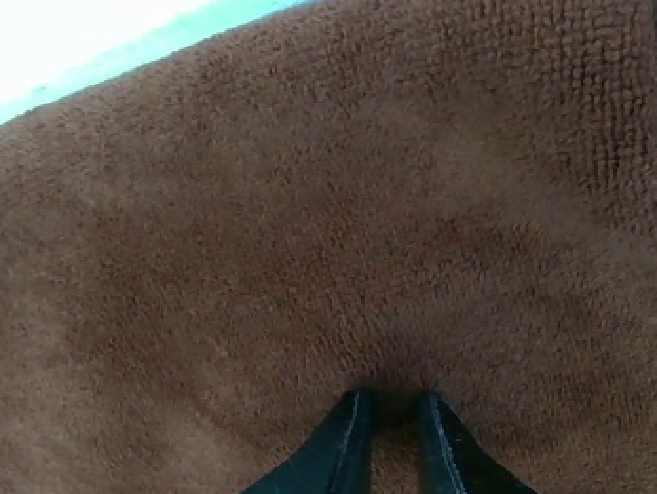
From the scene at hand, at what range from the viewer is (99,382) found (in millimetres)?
149

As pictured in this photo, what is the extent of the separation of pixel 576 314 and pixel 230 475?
0.079 metres

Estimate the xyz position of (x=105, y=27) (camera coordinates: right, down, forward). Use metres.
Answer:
(-0.035, -0.034, 0.124)

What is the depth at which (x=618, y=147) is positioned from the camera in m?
0.108

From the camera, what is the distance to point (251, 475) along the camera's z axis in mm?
155

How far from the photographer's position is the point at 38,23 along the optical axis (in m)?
0.126

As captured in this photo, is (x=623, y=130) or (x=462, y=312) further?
(x=462, y=312)

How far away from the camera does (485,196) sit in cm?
11.8

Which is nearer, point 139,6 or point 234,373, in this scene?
point 139,6

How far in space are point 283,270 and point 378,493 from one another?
5.4cm

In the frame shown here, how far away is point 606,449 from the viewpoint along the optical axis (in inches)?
5.42

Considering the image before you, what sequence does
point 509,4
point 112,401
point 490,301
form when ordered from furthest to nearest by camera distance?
point 112,401
point 490,301
point 509,4

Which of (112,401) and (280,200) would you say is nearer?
(280,200)

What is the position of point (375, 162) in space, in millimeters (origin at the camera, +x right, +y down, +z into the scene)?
(7, -13, 117)

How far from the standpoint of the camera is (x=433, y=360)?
0.134m

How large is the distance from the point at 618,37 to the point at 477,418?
0.073 meters

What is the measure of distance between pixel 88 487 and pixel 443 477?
0.317 ft

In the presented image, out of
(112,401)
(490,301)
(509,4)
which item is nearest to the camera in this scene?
(509,4)

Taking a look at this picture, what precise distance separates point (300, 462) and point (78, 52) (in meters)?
0.075

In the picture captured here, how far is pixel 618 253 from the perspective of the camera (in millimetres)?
118

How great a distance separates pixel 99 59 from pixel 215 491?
8.9 centimetres

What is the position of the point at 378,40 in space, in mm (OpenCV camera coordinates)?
(7, -29, 109)

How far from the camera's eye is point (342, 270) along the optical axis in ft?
0.420
